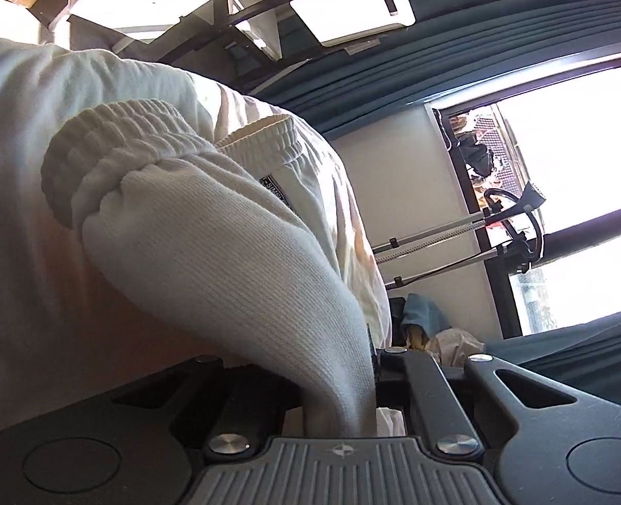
Any idea how far point x=448, y=173 is from point x=199, y=61?
A: 815 centimetres B: 231 centimetres C: 123 centimetres D: 434 centimetres
C
which of point x=488, y=210 and point x=448, y=173 does the camera see from farther away
A: point x=488, y=210 B: point x=448, y=173
B
Compute the depth of point x=101, y=87 in camera coordinates.
A: 35 centimetres B: 21 centimetres
B
What's the distance from my viewpoint to point x=307, y=90?
A: 176 centimetres B: 380 centimetres C: 38 centimetres D: 81 centimetres
A
